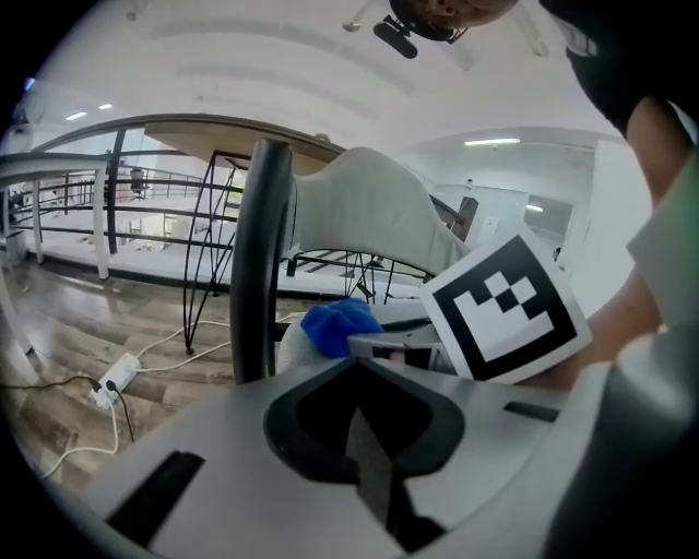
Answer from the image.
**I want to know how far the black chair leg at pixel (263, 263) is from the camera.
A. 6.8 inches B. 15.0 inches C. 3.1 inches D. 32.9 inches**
C

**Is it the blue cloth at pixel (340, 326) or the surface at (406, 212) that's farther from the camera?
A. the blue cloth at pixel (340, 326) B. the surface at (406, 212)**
B

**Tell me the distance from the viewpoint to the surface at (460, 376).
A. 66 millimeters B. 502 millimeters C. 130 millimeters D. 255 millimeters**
A

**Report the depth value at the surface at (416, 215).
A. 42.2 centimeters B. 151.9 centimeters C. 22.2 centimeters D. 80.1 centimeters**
A

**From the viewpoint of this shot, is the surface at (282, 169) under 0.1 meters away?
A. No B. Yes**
B

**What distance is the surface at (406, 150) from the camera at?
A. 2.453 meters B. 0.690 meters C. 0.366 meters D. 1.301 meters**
A

